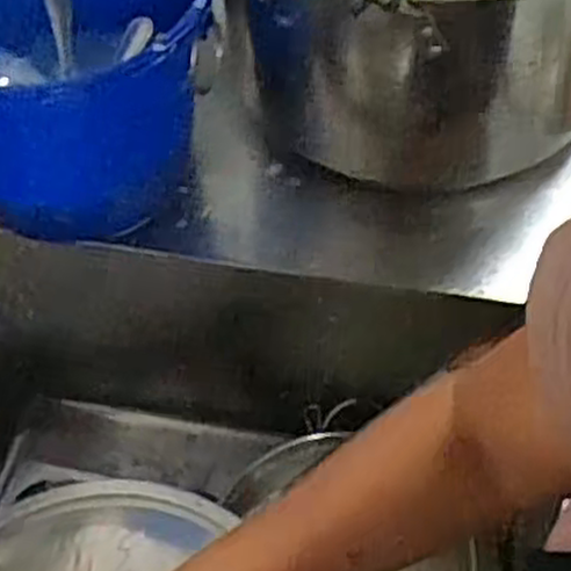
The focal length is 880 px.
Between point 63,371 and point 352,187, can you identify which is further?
point 63,371

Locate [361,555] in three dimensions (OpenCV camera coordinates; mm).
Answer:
(39, 135, 454)

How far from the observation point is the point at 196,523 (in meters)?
0.66

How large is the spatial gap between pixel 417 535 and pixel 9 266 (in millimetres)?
391

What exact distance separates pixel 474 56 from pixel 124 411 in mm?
447

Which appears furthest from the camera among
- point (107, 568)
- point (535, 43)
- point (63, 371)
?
point (63, 371)

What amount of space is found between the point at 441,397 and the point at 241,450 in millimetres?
388

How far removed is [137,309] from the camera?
0.73m

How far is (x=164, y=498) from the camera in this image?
0.67m

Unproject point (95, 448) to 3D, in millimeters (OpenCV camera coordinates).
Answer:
(-169, 145, 833)

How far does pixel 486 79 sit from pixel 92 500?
464mm

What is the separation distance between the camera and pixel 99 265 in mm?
686

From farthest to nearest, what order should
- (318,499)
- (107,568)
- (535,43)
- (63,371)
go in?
(63,371) > (535,43) > (107,568) > (318,499)

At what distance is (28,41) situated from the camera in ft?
2.20

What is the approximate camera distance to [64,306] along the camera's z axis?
73.9 cm

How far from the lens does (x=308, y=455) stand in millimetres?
741

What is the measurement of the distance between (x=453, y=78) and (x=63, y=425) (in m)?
0.47

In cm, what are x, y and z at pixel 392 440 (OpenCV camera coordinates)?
(5.5, 7.8, 44.7)

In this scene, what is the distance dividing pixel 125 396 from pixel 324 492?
407mm

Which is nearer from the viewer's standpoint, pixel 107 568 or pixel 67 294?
pixel 107 568

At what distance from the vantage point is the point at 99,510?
0.67 m

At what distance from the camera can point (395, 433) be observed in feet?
1.47
